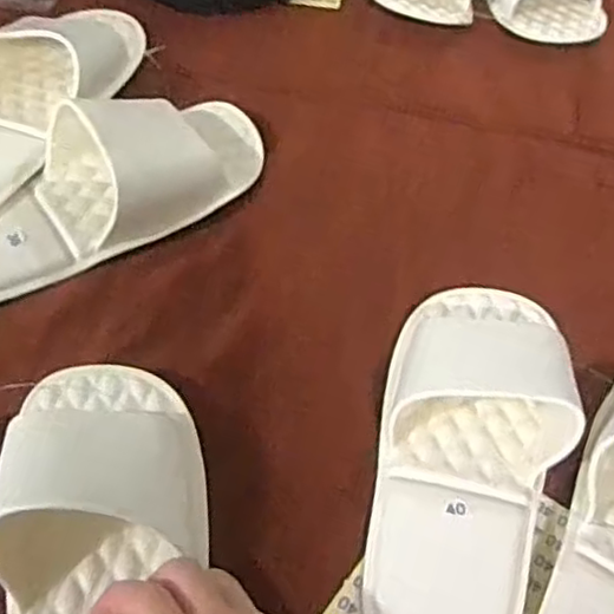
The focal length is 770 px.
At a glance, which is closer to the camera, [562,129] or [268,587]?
[268,587]

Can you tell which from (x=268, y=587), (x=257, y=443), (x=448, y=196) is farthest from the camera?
(x=448, y=196)

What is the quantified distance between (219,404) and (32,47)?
38.5cm

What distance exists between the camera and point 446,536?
0.409 metres

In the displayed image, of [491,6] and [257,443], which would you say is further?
[491,6]

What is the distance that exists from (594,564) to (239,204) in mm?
324

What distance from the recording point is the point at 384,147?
0.602 meters

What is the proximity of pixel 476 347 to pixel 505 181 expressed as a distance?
0.546 ft

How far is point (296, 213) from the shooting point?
55.3 cm

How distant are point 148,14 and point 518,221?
0.384 m

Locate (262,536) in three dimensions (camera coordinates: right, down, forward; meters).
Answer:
(-0.024, 0.123, 0.410)

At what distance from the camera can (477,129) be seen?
624 mm

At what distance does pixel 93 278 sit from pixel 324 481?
20.7 centimetres

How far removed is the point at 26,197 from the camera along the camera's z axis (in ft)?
1.757

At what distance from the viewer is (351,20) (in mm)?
719

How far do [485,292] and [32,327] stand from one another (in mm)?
295

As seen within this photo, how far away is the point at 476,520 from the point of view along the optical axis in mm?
413

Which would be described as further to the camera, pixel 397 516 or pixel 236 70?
pixel 236 70

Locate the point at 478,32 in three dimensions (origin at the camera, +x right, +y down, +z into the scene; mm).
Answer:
(154, -247, 714)

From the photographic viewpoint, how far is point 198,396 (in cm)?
45.9

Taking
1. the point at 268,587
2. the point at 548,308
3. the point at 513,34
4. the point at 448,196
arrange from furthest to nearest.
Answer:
the point at 513,34 → the point at 448,196 → the point at 548,308 → the point at 268,587

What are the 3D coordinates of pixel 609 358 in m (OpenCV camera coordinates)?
(0.190, 0.033, 0.496)

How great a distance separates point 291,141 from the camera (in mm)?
600
